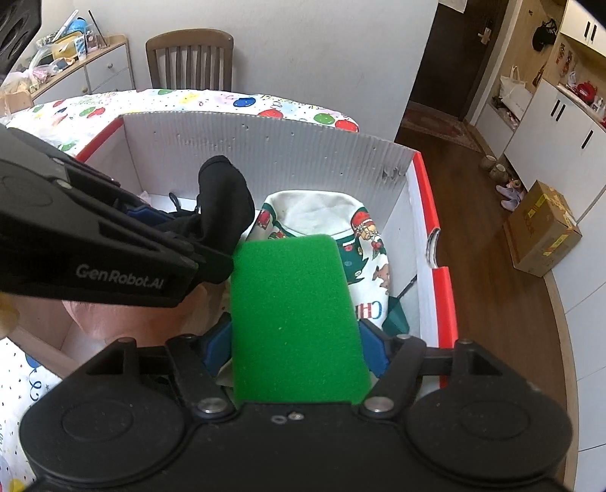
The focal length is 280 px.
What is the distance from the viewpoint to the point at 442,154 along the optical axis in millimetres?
1860

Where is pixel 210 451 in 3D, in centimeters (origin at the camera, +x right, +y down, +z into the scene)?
(-1.6, 3.6, 4.2)

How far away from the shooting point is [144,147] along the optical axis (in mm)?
237

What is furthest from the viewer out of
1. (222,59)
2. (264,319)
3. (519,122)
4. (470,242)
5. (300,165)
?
(519,122)

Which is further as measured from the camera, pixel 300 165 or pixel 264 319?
pixel 300 165

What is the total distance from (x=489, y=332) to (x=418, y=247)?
124.4cm

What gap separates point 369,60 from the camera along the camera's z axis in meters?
0.895

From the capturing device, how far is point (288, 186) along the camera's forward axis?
0.259 metres

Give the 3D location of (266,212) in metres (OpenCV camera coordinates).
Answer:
(-0.028, -0.040, 0.243)

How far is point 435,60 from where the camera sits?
6.241ft

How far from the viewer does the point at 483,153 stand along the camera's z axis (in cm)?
202.6

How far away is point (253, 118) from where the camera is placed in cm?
21.0

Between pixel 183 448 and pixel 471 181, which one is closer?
pixel 183 448

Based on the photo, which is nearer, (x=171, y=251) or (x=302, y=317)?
(x=171, y=251)

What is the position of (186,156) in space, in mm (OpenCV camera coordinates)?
(-107, -98, 245)

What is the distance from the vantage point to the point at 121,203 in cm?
14.2

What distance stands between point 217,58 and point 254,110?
775 mm

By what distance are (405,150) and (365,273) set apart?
0.347 ft

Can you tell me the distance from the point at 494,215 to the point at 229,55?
179.4 centimetres

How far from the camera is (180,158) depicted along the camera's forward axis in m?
0.247

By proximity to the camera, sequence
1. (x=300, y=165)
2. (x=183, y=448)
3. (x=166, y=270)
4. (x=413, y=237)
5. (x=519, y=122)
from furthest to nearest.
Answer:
(x=519, y=122), (x=300, y=165), (x=413, y=237), (x=166, y=270), (x=183, y=448)

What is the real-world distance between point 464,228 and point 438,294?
1572mm

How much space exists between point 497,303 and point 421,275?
1375 mm
